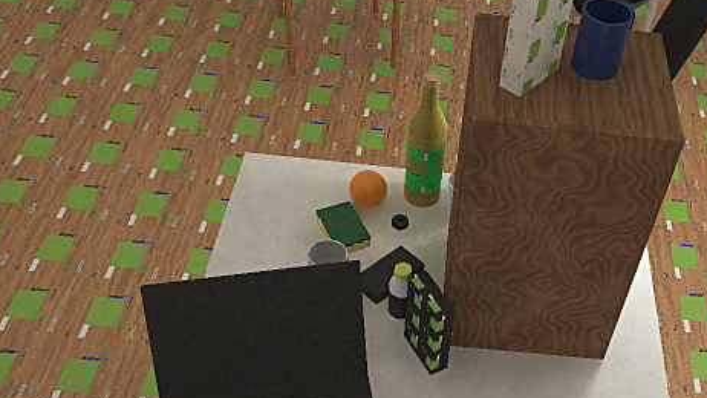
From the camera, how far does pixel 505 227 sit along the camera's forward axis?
4.170 ft

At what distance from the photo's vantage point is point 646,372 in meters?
1.448

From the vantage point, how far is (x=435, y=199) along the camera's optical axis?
174.6cm

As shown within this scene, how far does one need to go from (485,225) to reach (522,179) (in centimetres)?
10.9

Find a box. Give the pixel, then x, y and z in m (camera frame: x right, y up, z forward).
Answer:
[384,270], at (0.060, -0.134, 1.596)

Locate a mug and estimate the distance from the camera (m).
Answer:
(602, 39), 1.161 m

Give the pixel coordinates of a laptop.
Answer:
(262,395)

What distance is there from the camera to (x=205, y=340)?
138.2 centimetres

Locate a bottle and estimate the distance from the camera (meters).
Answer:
(426, 147), 1.635 meters

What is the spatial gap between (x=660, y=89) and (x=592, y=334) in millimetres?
458

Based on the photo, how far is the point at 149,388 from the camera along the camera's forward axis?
223.4cm

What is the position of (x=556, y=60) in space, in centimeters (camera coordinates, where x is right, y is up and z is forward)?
(29.2, 20.1, 120.5)

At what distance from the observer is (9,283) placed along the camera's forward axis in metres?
2.484

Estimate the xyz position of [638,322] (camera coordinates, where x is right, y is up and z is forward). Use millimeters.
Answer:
(535, -231, 1530)

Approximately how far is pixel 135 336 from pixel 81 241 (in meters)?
0.402

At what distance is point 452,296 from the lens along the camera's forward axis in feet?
4.590

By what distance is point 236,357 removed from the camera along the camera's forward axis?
4.588 ft
